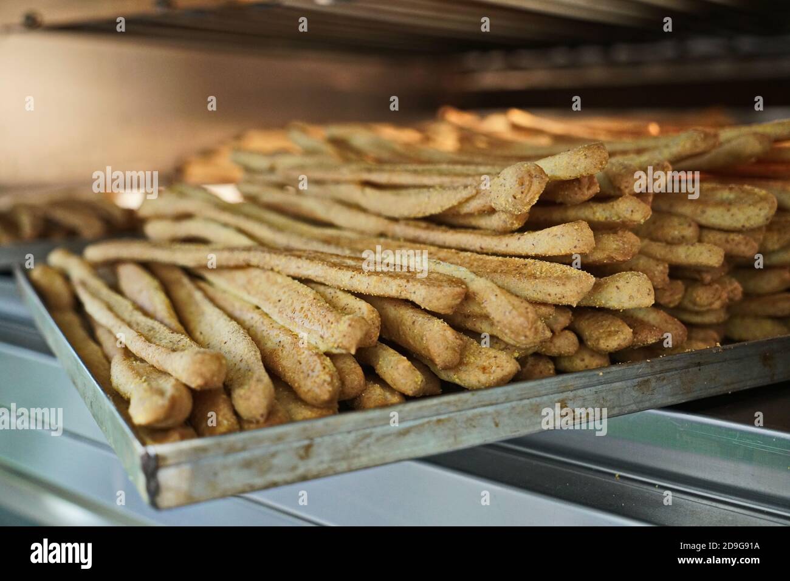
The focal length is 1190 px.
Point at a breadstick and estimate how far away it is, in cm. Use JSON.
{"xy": [293, 265], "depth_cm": 61.6}
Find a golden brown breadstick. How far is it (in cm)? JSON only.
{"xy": [480, 265], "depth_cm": 60.1}
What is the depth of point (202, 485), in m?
0.489
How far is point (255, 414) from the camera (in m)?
0.524
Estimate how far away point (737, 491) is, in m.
0.598
